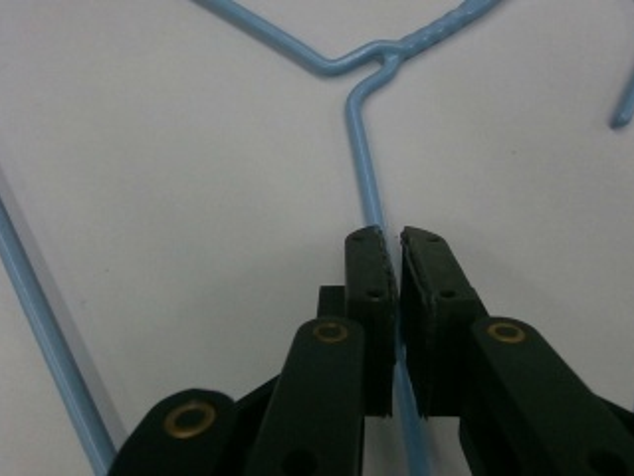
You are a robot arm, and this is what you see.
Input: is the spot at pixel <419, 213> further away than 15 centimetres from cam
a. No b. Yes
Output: a. No
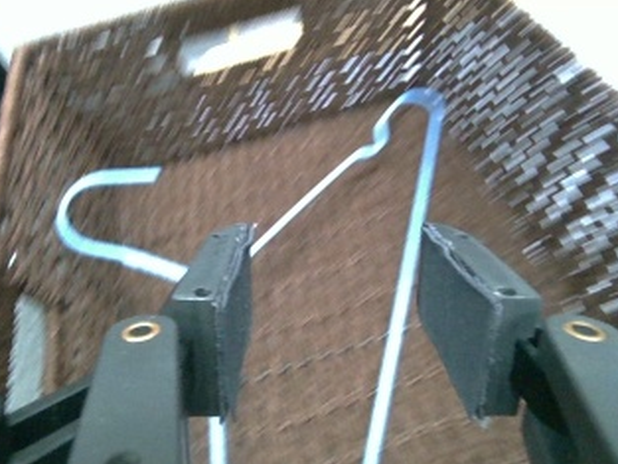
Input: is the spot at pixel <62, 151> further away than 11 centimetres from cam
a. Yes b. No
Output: a. Yes
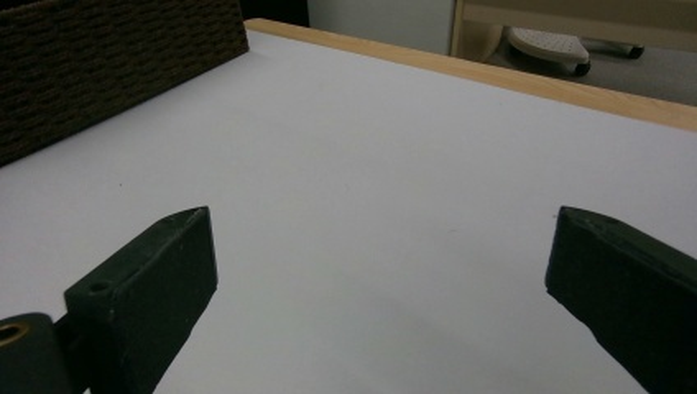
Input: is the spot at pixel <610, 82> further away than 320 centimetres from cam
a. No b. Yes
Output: a. No
